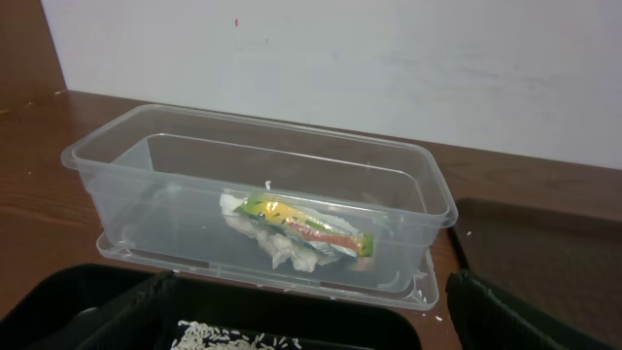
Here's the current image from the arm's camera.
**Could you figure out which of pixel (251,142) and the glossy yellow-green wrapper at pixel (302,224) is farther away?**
pixel (251,142)

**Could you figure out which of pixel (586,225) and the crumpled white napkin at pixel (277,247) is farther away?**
pixel (586,225)

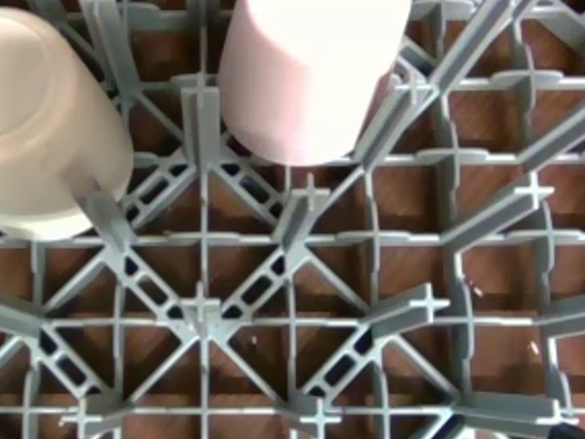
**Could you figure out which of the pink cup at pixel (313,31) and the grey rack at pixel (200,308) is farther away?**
grey rack

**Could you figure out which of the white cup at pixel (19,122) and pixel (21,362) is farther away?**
pixel (21,362)

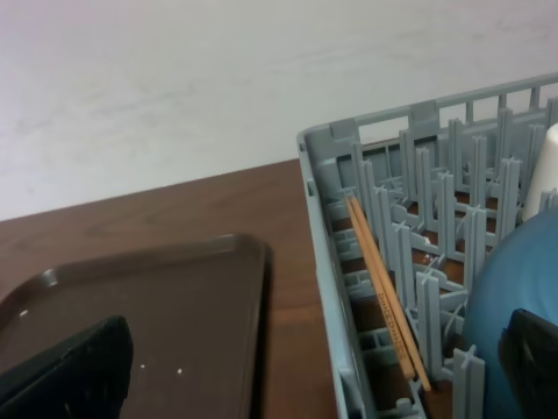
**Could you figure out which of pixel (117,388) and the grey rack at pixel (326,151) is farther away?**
grey rack at pixel (326,151)

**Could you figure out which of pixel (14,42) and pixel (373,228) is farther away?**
pixel (14,42)

